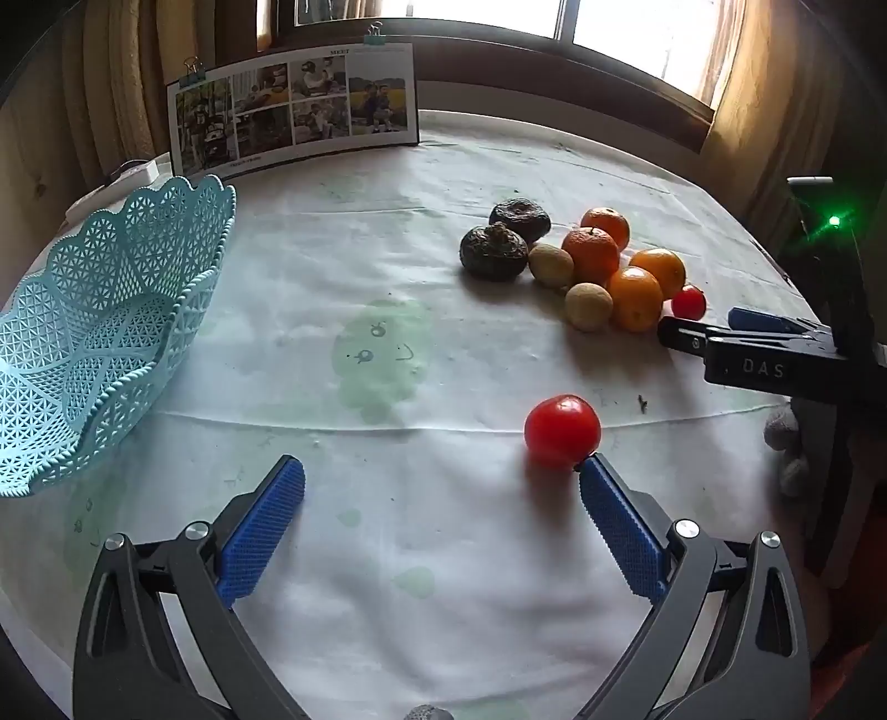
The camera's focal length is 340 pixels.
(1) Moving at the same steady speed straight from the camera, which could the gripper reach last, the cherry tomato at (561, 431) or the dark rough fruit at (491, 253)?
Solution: The dark rough fruit.
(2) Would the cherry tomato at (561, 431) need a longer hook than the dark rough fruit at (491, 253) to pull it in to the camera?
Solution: No.
